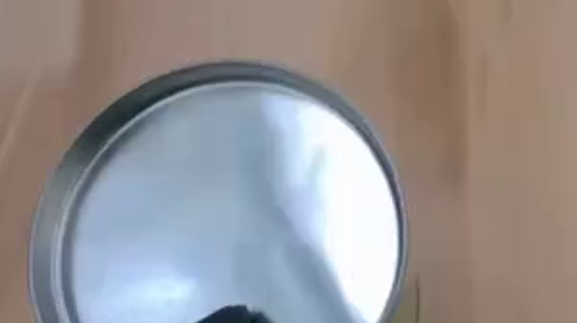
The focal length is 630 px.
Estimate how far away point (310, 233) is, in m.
0.113
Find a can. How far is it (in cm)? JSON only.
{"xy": [220, 202], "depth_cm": 11.6}
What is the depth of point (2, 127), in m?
0.201
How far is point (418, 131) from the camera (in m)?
0.194
